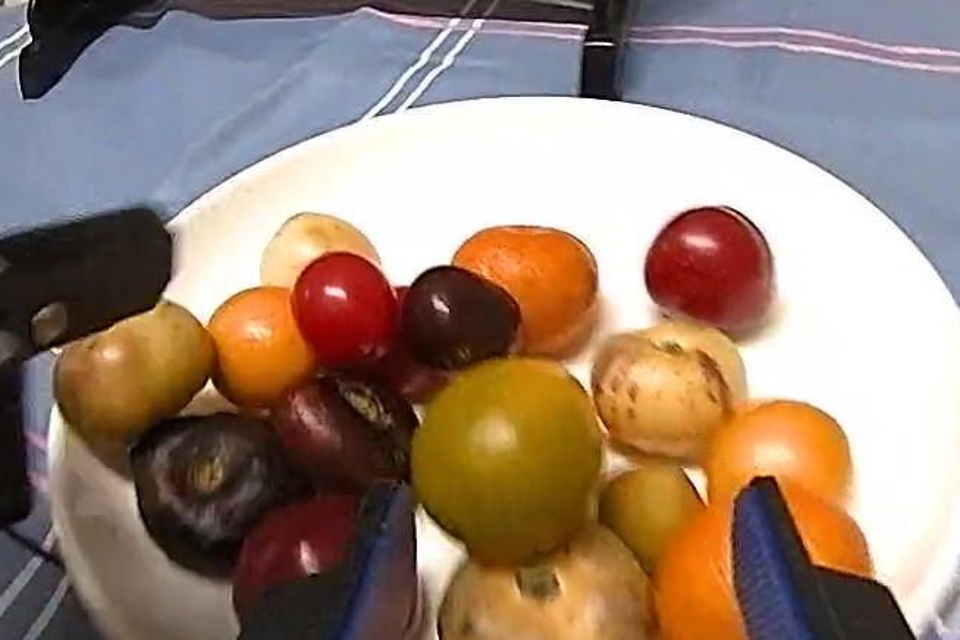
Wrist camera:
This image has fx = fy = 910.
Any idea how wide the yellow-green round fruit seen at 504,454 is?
0.038 m.
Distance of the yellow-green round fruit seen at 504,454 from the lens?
0.169 m.
